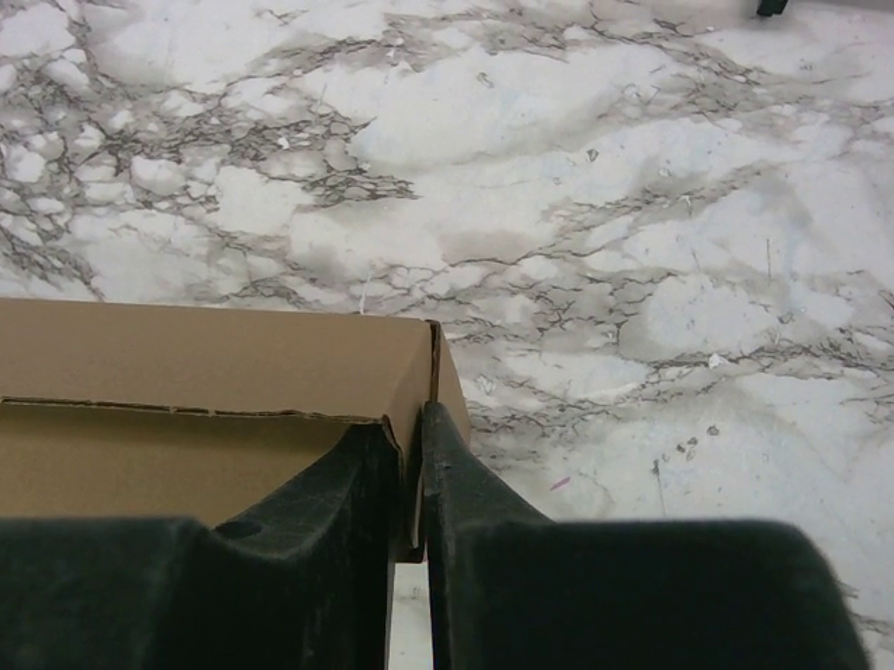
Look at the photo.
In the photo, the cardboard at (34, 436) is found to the left of the gripper.
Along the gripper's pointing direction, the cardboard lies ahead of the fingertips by 0.006 m.
